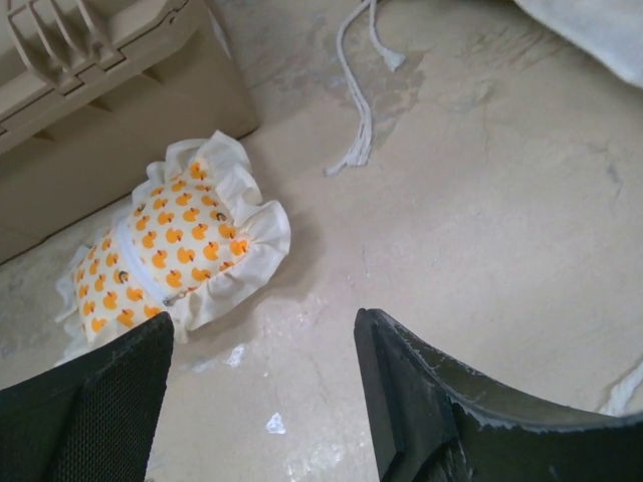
**How far does the camera sit from pixel (x=243, y=50) (cm)? Round it.**
It's about 52 centimeters away.

**Tell me the distance from the viewpoint to the pillow at pixel (x=165, y=247). Report lengths in cm. Round it.**
Around 37 centimeters.

**Could you estimate how far pixel (x=377, y=74) is from the camera (cm)? Round it.**
45 centimeters from the camera.

**camera to pixel (x=74, y=73) distance pls
Report lengths in cm. Round it.**
31 centimeters, roughly.

**Looking at this photo, what's the depth of pixel (x=113, y=313) (cm)? Round it.**
Roughly 38 centimeters from the viewpoint.

**What distance separates pixel (x=377, y=74) from the pillow at pixel (x=165, y=247) (cm)? Round it.**
I'd say 27 centimeters.

